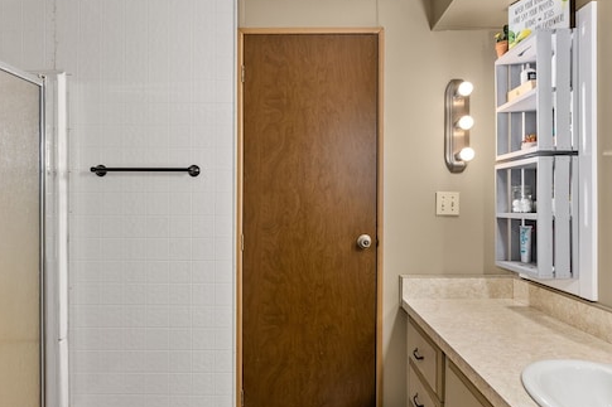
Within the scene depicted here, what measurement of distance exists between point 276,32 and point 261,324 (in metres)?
1.41

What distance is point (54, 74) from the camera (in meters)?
2.23

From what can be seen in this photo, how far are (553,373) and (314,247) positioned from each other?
48.4 inches

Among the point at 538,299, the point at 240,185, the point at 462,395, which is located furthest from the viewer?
the point at 240,185

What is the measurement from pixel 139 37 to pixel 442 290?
1887 millimetres

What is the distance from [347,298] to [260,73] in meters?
1.16

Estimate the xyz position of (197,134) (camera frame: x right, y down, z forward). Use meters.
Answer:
(-0.53, -0.34, 2.28)

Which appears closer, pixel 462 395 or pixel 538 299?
pixel 462 395

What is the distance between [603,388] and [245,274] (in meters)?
1.52

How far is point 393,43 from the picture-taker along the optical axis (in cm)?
227

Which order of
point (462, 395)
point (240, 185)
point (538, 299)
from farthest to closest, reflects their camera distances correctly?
point (240, 185) > point (538, 299) > point (462, 395)

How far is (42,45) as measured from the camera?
7.49 feet

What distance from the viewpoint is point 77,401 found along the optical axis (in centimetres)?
226

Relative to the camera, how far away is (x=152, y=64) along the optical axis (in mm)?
2276

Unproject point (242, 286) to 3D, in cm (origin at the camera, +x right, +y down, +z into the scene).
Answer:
(-31, 40, 227)

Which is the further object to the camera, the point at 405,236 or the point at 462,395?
the point at 405,236

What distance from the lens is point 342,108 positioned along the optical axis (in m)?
2.27

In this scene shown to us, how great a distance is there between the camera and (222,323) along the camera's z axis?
226 centimetres

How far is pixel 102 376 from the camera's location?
2.27 meters

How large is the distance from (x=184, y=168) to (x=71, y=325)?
3.10 ft

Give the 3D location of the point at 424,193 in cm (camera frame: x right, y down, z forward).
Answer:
(57, -5, 227)

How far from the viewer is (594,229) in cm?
159
